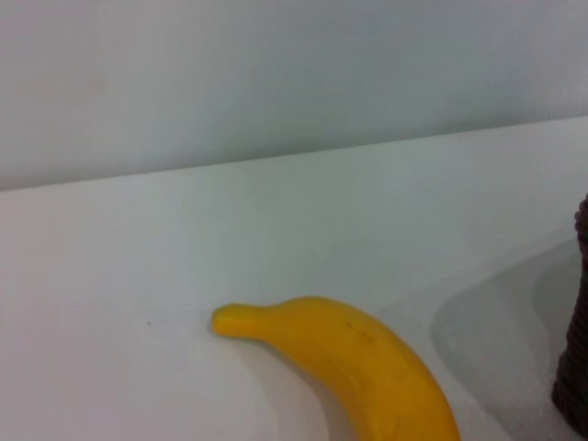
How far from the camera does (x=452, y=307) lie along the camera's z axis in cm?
31.4

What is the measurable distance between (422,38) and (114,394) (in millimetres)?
319

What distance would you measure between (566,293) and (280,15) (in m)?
0.243

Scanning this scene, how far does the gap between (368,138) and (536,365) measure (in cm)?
23.2

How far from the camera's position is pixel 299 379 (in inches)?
10.39

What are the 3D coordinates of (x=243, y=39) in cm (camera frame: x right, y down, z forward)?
(-2.8, -11.6, 35.5)

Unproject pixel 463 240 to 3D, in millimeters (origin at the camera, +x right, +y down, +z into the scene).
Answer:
(114, 11, 363)

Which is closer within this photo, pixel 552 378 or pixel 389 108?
pixel 552 378

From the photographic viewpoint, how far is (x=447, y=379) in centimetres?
27.4

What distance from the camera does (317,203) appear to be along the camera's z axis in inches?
14.77

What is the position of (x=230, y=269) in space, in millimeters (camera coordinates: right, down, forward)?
(-33, 26, 316)

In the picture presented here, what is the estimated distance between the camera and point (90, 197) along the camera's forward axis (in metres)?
0.351

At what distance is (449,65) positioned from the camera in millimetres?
441

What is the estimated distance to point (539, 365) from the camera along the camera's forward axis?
28.9 cm

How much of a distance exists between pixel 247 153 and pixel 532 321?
0.738ft

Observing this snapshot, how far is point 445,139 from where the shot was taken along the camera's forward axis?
1.531ft

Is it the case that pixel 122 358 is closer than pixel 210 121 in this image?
Yes

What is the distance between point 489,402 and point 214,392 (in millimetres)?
129

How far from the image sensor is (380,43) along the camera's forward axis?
400 mm

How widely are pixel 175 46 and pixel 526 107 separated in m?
0.332

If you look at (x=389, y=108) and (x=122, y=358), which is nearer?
(x=122, y=358)
